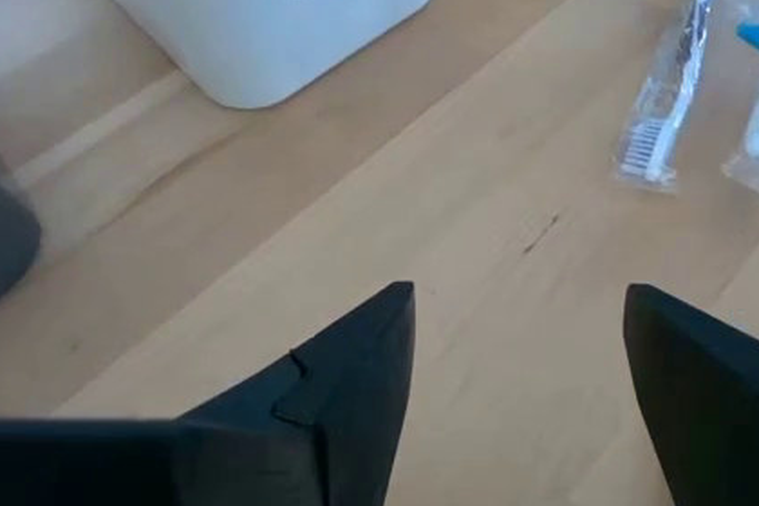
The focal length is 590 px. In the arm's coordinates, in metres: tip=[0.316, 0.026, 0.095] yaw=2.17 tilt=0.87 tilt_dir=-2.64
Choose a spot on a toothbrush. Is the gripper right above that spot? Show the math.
Toothbrush: pixel (653, 134)
Spot straight below the gripper: (461, 412)
Gap right in the picture ≈ 0.082 m
Gap up in the picture ≈ 0.115 m
Picture right, in the arm's axes = (cos(yaw), sin(yaw)) = (cos(2.17), sin(2.17)) = (-0.564, 0.826)
Picture up, in the arm's axes = (-sin(yaw), cos(yaw)) = (-0.826, -0.564)
Move = gap right · picture right + gap up · picture up = 0.082 · (-0.564, 0.826) + 0.115 · (-0.826, -0.564) = (-0.141, 0.003) m
Target = tip + move = (0.316, 0.026) + (-0.141, 0.003) = (0.175, 0.029) m
Length of the move = √((-0.141)² + 0.003²) = 0.141 m
Lined up (within 0.02 m)? 0.141 ≥ 0.02, so no
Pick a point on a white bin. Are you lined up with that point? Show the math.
White bin: pixel (255, 31)
Spot straight below the gripper: (461, 412)
Gap right in the picture ≈ -0.080 m
Gap up in the picture ≈ 0.121 m
Picture right, in the arm's axes = (cos(yaw), sin(yaw)) = (cos(2.17), sin(2.17)) = (-0.564, 0.826)
Picture up, in the arm's axes = (-sin(yaw), cos(yaw)) = (-0.826, -0.564)
Move = gap right · picture right + gap up · picture up = -0.080 · (-0.564, 0.826) + 0.121 · (-0.826, -0.564) = (-0.055, -0.134) m
Target = tip + move = (0.316, 0.026) + (-0.055, -0.134) = (0.261, -0.108) m
Length of the move = √((-0.055)² + (-0.134)²) = 0.145 m
Lined up (within 0.02 m)? 0.145 ≥ 0.02, so no
